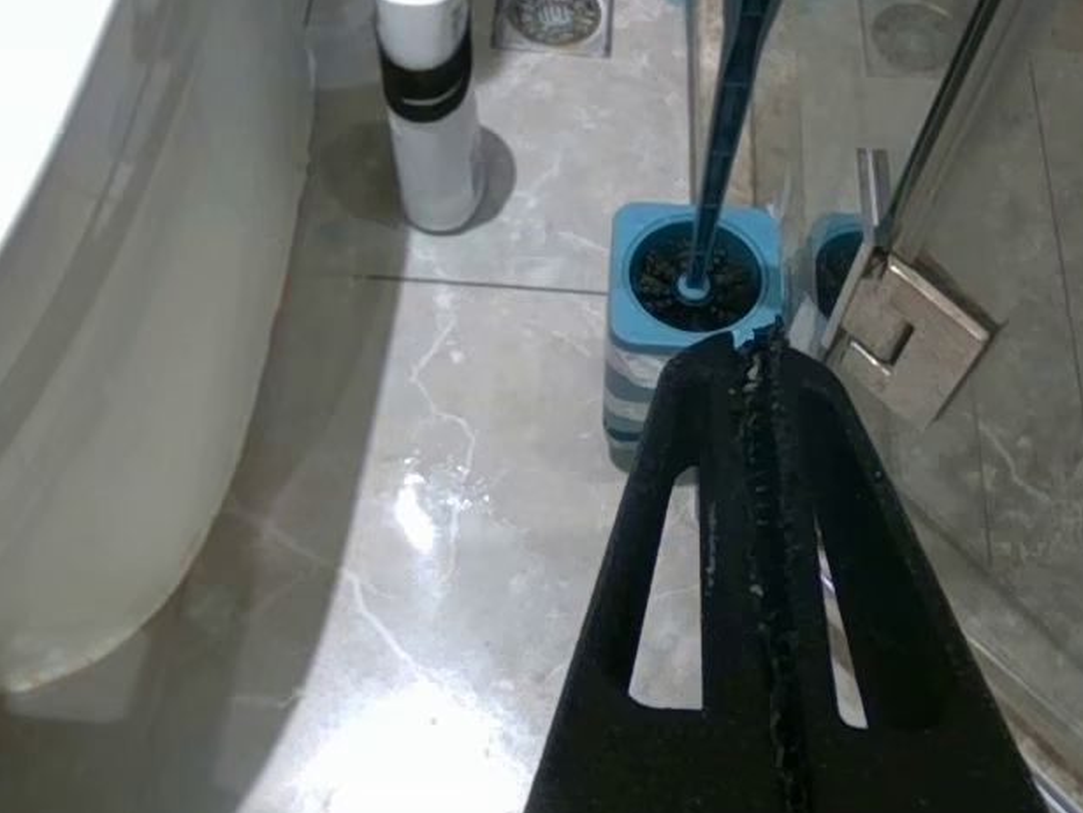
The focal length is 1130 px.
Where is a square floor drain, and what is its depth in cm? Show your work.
Location: (554, 0)
Endpoints: (496, 6), (610, 14)
Size in the image = sqrt((610 - 496)^2 + (14 - 6)^2) = 114 px
Real size: about 9.5 cm
Depth = focal length * real size / size in the image = 1130 * 9.5 / 114 = 94.2 cm
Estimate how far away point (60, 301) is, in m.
0.417
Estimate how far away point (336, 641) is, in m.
0.706
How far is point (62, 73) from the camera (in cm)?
39.2
